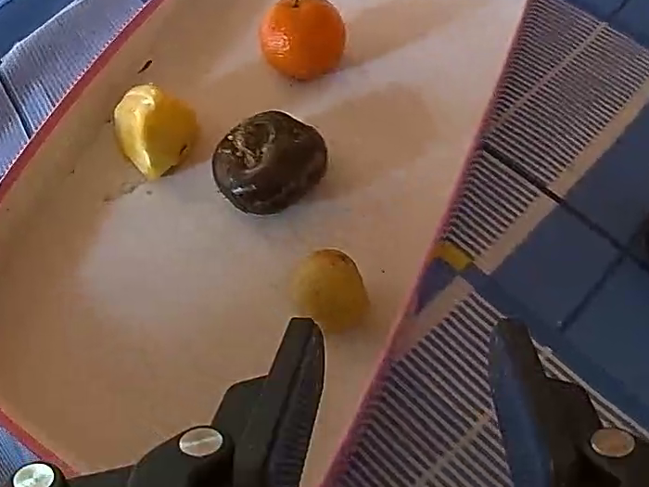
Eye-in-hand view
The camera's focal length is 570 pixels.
If the picture were rotated 90 degrees to the right, would the small yellow-green fruit at 332,288 sit below or above the yellow wedge? -> below
For someone being photographed and looking back at this camera, is the yellow wedge on their right or left? -> right
